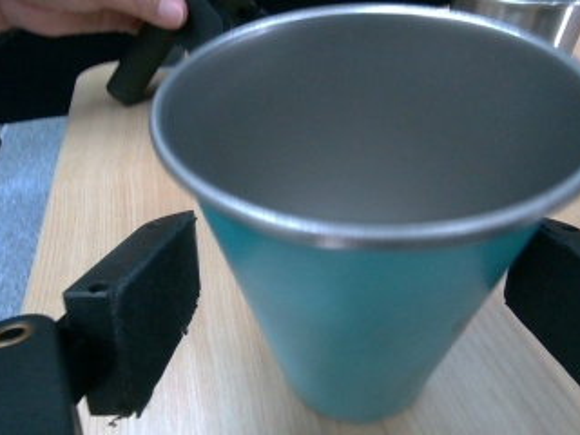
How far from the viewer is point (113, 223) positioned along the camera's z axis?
213 mm

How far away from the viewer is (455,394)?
13.8cm

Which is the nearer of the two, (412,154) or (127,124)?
(412,154)

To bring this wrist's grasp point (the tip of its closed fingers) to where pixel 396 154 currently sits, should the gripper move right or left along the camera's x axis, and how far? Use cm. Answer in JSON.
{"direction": "right", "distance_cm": 1.8}

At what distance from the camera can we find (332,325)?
0.080 metres

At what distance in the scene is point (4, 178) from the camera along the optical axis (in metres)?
1.149

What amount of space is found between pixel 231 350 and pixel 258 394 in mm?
21

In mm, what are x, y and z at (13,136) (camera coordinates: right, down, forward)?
(-879, -257, 1300)

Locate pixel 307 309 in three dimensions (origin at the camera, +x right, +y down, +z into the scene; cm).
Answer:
(0.3, 1.8, 7.8)

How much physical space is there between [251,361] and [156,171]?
5.45 inches

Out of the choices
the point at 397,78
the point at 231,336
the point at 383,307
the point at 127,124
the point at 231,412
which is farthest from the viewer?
the point at 127,124

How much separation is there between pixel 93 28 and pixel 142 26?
29 millimetres

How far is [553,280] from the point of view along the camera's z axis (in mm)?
74

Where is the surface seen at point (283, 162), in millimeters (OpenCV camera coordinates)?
(-2, -17, 118)

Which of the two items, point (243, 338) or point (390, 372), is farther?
point (243, 338)

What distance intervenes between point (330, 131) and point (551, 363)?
12.1 centimetres

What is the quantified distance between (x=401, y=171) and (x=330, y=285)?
0.218 feet

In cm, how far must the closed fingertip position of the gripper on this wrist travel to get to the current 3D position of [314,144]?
3.1

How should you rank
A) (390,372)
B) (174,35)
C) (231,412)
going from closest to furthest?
(390,372), (231,412), (174,35)

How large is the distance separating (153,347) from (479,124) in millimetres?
91

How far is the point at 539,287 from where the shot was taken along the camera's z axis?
78 millimetres

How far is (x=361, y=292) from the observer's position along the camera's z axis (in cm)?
6.8

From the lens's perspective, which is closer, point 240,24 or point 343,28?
point 343,28

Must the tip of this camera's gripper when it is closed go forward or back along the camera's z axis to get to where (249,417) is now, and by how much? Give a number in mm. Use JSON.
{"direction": "forward", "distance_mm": 27}

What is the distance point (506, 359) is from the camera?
14.5 cm

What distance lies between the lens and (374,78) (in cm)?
11.8

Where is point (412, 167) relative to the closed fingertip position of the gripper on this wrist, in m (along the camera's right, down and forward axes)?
(0.022, -0.022, 0.008)
